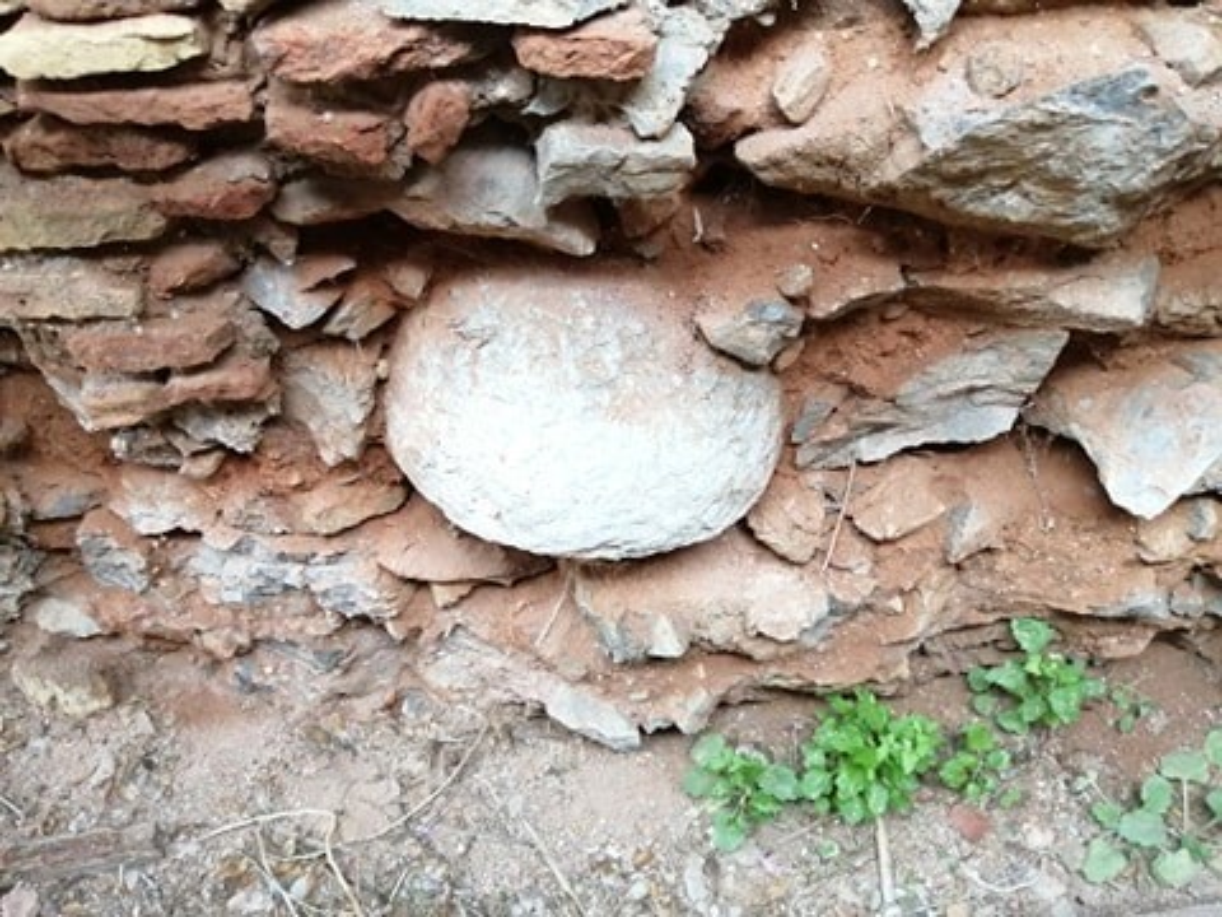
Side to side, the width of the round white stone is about 0.35m.
